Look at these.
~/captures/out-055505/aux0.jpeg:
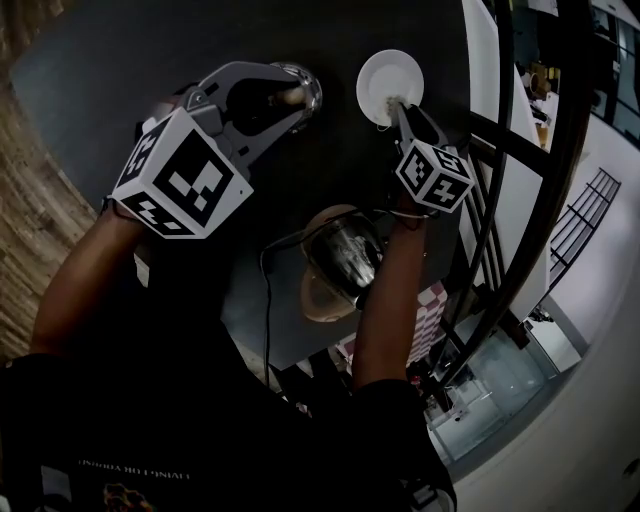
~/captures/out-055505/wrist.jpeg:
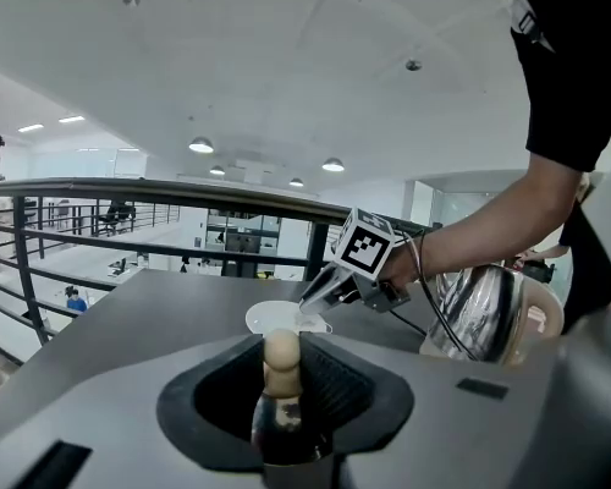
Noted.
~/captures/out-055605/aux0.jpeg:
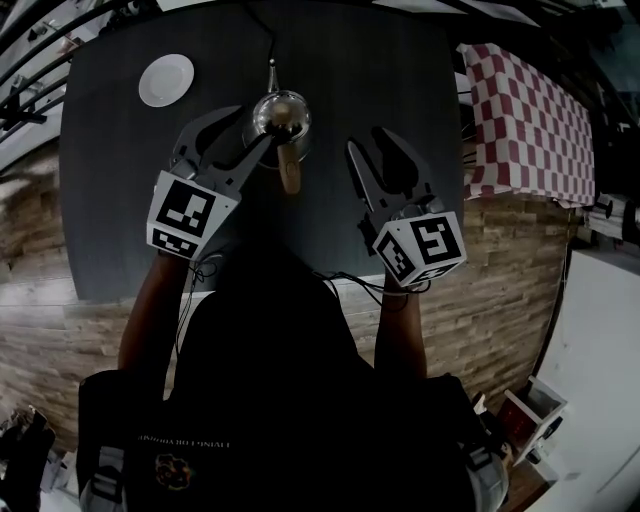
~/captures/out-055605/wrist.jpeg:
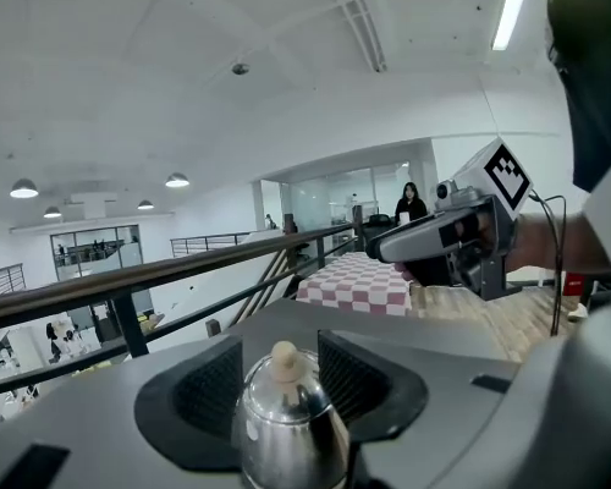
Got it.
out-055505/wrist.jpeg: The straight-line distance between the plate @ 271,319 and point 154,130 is five hundred twenty-eight centimetres.
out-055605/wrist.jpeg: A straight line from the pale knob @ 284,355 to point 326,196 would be five hundred twenty centimetres long.
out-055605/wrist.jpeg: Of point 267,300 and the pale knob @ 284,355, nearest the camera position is the pale knob @ 284,355.
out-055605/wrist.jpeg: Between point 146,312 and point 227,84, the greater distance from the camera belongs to point 146,312.
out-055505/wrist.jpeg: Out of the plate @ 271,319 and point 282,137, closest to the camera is the plate @ 271,319.
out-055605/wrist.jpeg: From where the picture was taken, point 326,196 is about five hundred eleven centimetres away.
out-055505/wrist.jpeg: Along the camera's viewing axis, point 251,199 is fifty-eight centimetres out.
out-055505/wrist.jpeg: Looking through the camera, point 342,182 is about five hundred seventy-six centimetres away.
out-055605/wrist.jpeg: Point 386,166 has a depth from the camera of four hundred thirty-nine centimetres.
